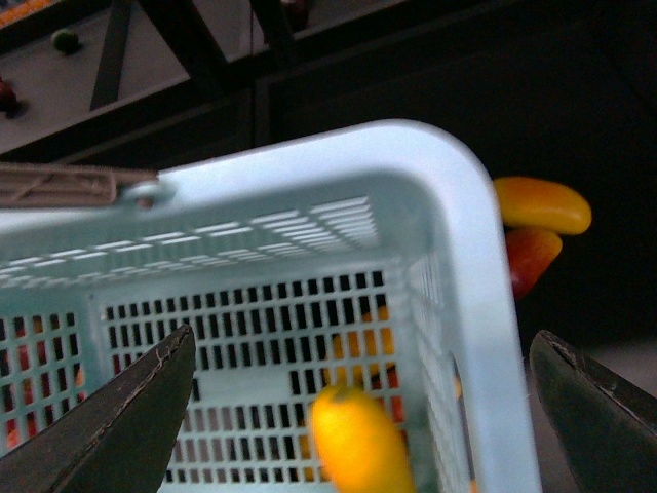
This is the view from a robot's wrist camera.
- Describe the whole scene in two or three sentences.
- A pale plastic basket with slotted sides fills much of the view, and a yellow-orange, fruit-like object rests inside it. A yellow-orange object and a red-orange one lie on a dark surface beyond the basket's right side. Dark gripper fingers reach in from the lower left and lower right edges.
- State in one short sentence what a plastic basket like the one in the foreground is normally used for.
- It is normally used for holding and carrying items such as fruit or groceries.
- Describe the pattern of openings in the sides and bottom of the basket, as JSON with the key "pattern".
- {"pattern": "rows of narrow slots"}
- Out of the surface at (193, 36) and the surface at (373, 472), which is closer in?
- The surface at (373, 472).
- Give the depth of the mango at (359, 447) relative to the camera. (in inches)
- About 11.5 inches.
